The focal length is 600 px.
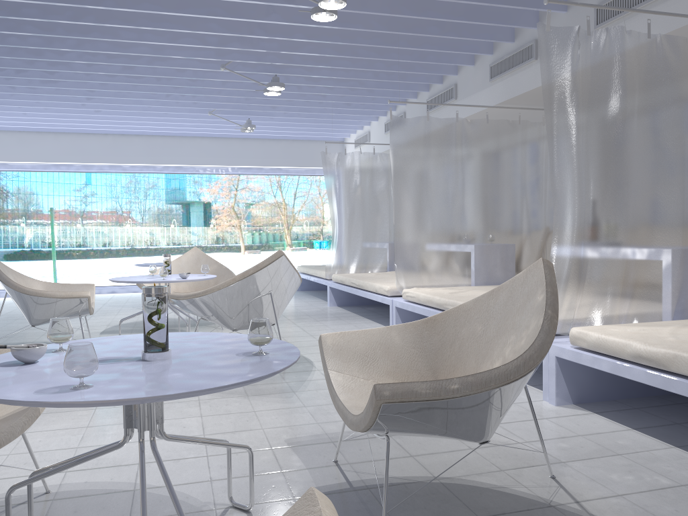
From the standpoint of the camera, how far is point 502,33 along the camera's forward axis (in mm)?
4980

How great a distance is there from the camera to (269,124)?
28.4 ft

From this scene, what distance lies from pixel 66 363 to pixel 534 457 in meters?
1.72

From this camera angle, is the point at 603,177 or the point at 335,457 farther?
the point at 603,177

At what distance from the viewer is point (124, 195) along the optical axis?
35.5 feet

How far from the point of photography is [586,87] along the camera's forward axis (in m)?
2.98

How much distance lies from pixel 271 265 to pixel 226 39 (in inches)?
89.6

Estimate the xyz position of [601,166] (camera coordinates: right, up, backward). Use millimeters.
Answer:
(1301, 463, -3007)

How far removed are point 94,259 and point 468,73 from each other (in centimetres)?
776

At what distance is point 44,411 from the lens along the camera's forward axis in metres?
2.93

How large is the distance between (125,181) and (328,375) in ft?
31.9

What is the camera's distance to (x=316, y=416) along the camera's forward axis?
278cm

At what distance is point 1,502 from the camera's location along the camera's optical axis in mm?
1916

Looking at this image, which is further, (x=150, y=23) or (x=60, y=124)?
(x=60, y=124)

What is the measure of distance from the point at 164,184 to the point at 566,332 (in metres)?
9.36

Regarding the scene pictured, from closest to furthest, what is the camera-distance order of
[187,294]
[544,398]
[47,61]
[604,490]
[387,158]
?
[604,490]
[544,398]
[187,294]
[47,61]
[387,158]

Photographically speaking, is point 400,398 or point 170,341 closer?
point 400,398

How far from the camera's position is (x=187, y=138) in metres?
9.40

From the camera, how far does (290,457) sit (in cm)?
227

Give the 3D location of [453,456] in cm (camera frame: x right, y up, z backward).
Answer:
(41, -75, -226)

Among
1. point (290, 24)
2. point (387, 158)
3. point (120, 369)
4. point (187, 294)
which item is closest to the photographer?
point (120, 369)

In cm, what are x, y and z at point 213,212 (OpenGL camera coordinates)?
(-247, 86, -1128)

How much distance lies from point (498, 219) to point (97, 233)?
26.1ft
